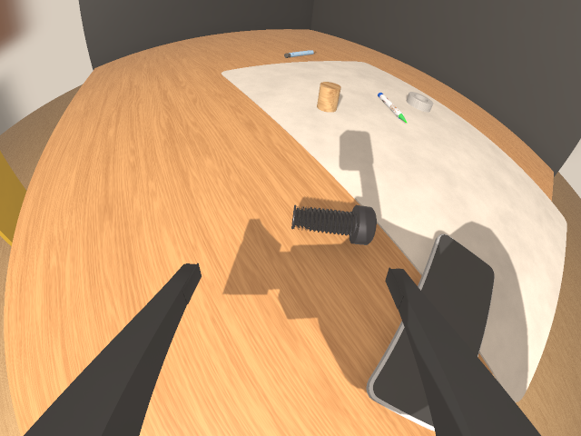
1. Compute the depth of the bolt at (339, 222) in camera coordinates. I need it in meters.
0.176 meters, roughly.
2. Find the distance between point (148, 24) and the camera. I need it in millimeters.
Maybe 643 millimeters.
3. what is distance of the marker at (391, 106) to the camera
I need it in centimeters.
I'd estimate 35.8 centimeters.
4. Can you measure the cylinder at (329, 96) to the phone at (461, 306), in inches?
Around 12.1 inches, point to point.
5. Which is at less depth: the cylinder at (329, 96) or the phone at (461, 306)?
The phone, by the look of it.
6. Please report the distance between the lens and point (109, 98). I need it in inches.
Roughly 14.7 inches from the viewpoint.
